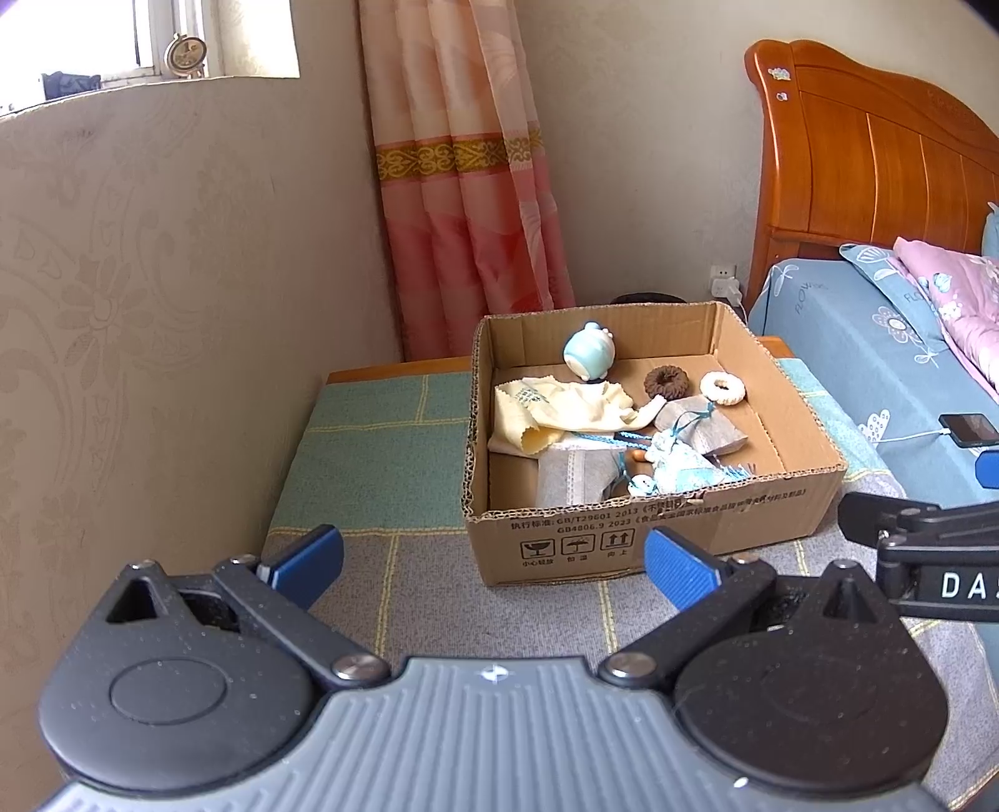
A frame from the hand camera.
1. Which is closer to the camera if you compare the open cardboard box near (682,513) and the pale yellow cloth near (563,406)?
Closer: the open cardboard box
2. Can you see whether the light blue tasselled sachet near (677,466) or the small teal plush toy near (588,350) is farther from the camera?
That would be the small teal plush toy.
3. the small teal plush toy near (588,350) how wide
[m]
About 0.054 m.
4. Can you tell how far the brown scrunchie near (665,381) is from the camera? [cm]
Roughly 43.5 cm from the viewpoint.
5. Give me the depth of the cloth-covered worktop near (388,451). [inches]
Maybe 16.7 in.
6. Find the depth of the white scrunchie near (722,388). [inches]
It's about 16.3 in away.
